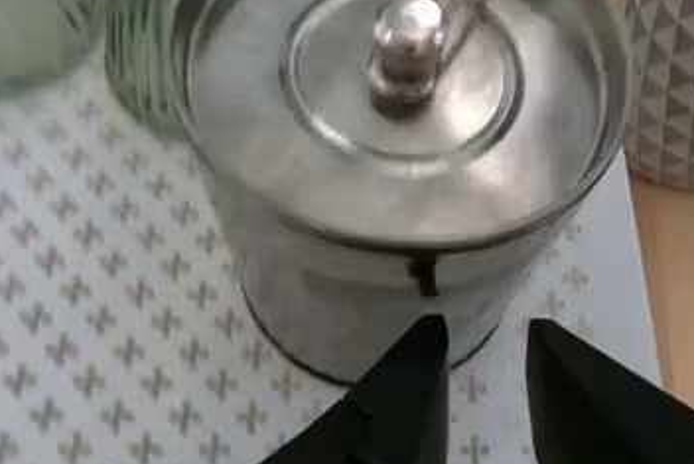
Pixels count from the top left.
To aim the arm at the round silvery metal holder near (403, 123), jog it 1.5 cm to the left and 3.8 cm up.
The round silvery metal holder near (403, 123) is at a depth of 9.9 cm.
